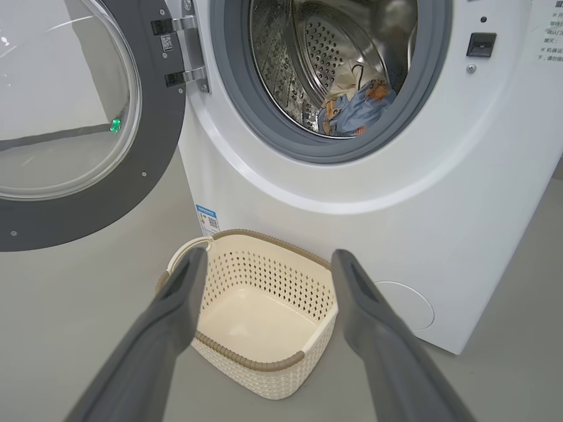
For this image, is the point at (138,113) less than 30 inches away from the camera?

Yes.

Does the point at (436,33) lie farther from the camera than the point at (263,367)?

No.

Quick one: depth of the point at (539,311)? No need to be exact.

23 inches.

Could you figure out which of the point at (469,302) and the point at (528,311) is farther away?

The point at (528,311).

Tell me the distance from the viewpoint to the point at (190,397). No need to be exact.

19 inches.

